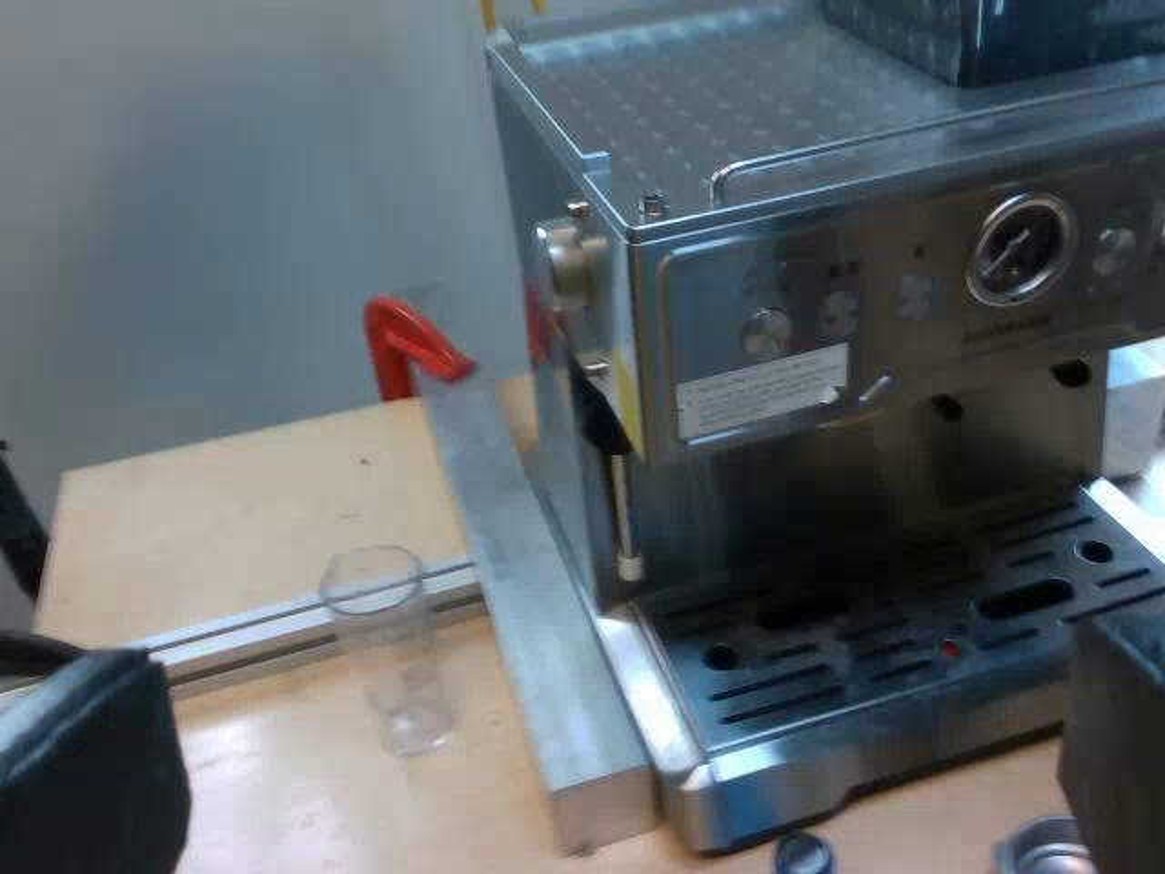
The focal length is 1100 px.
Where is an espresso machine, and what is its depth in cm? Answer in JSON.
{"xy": [834, 281], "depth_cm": 40.2}
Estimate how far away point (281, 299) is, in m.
1.178
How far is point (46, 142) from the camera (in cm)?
104.6
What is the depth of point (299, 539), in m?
0.777
